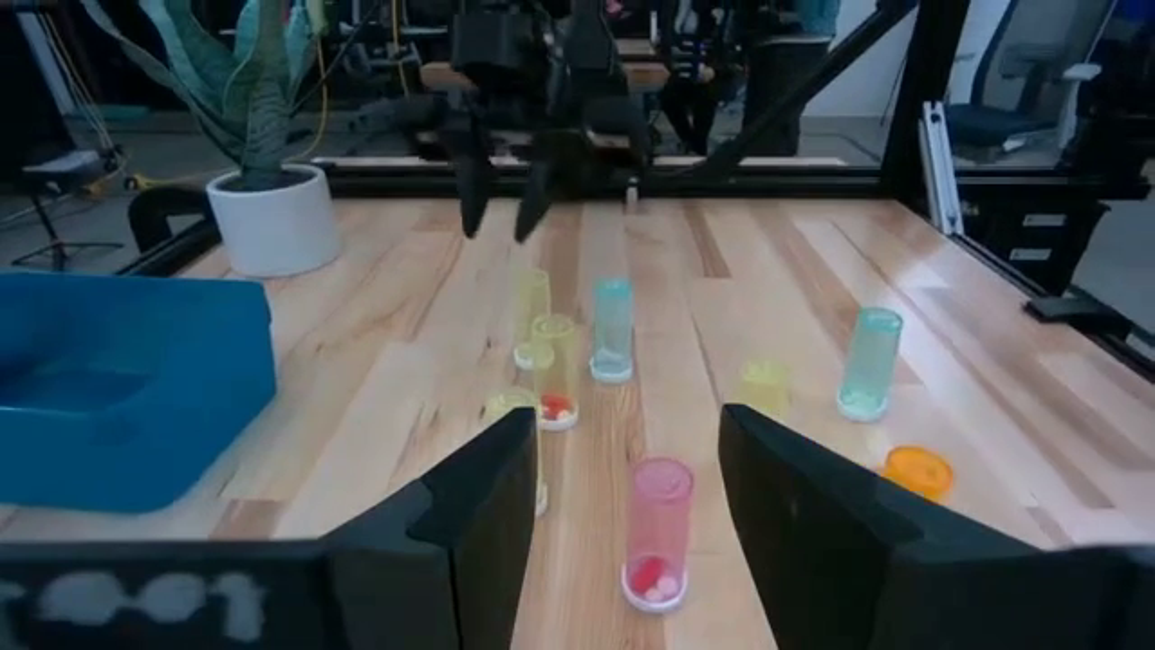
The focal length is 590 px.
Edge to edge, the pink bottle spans 2.2 centimetres.
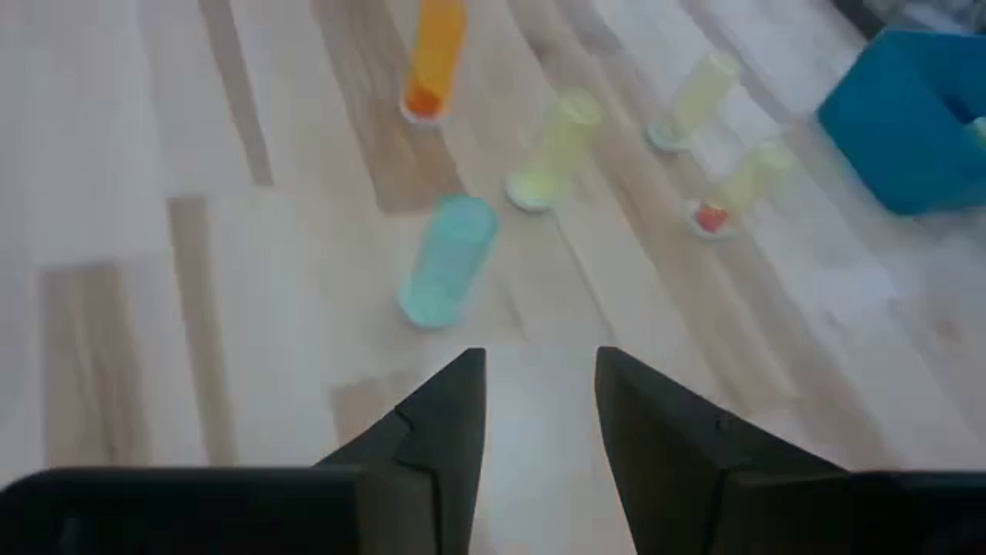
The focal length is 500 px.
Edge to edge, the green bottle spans 2.4 centimetres.
